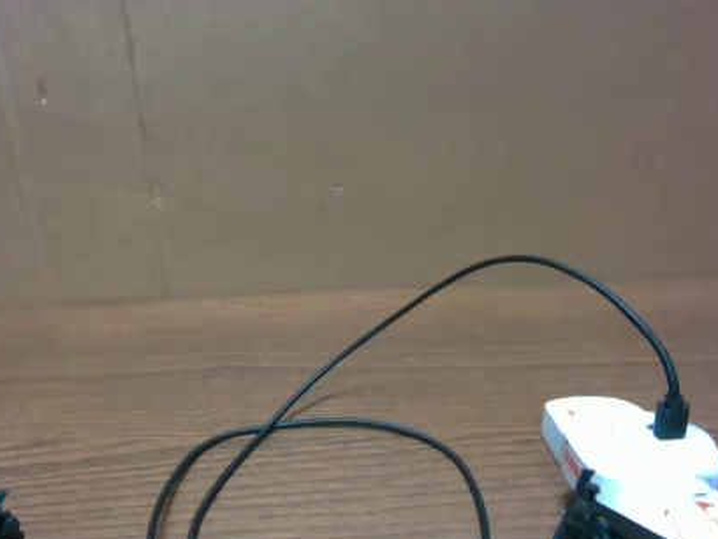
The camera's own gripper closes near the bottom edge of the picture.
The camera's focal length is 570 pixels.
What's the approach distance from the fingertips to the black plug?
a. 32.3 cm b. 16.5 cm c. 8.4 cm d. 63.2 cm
b
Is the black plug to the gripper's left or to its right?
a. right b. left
a
